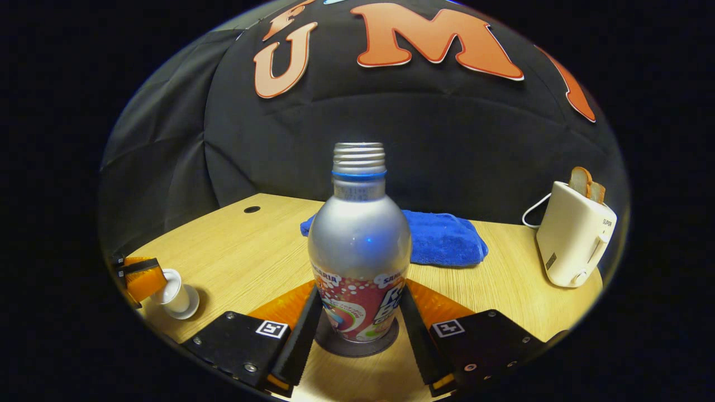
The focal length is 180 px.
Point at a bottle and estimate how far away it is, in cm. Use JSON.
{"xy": [358, 235], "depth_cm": 8.1}
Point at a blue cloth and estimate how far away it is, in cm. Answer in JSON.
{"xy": [448, 243], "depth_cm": 25.2}
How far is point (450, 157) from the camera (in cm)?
31.8
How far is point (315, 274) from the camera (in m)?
0.098
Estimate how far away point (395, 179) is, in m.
0.395
